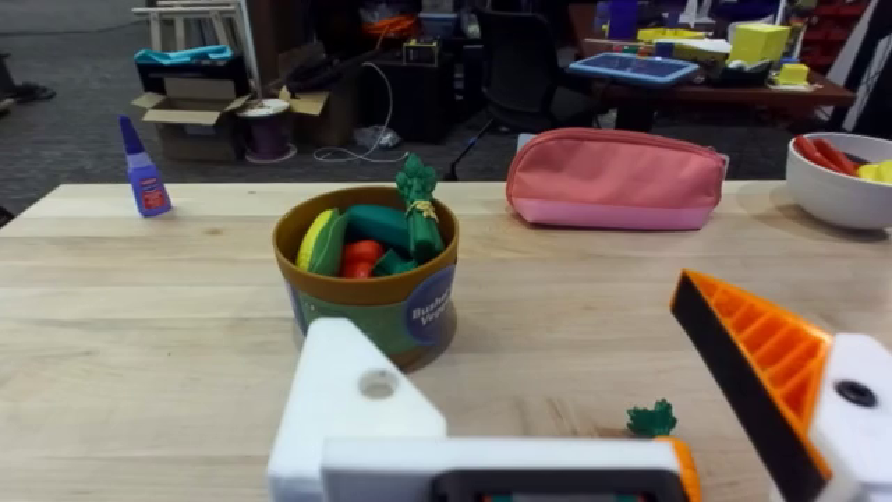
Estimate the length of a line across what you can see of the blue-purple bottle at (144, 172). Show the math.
Real size ≈ 10.9 cm
Endpoints: (129, 119), (156, 214)
Apparent size = √((156 − 129)² + (214 − 119)²) = 99 px
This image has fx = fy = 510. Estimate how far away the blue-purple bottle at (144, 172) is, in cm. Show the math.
Distance = focal length × real size / apparent size = 510 × 10.9 / 99 = 56.2 cm
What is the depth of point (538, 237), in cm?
55.3
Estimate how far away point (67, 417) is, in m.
0.35
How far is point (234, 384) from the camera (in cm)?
38.0
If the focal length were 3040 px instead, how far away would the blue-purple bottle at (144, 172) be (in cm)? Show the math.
Distance = focal length × real size / apparent size = 3040 × 10.9 / 99 = 334.7 cm
